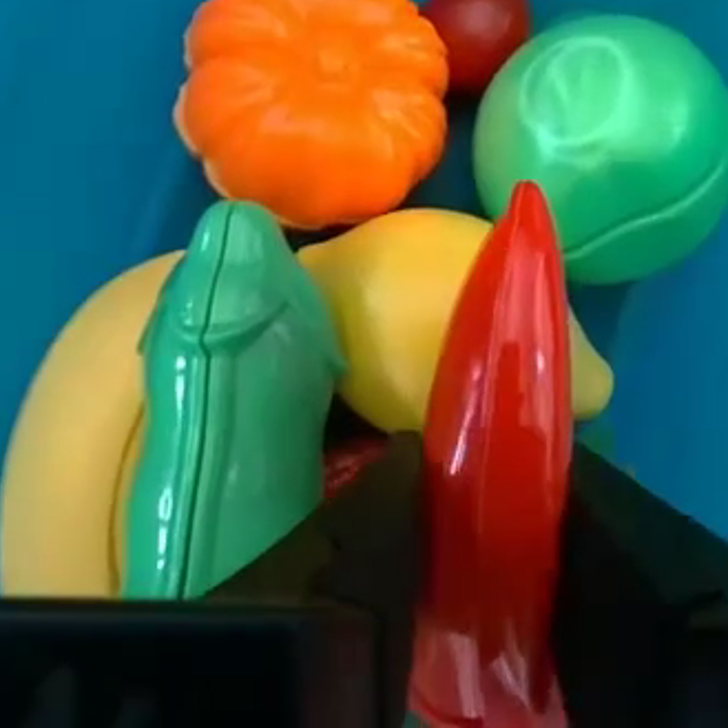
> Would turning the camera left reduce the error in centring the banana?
Yes.
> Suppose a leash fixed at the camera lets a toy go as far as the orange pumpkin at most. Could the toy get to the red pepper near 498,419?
Yes.
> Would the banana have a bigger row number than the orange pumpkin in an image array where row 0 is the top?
Yes.
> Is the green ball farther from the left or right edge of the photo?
Left.
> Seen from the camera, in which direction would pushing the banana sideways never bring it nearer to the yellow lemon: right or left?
Left.
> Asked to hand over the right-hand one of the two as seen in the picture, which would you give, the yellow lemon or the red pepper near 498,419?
The red pepper.
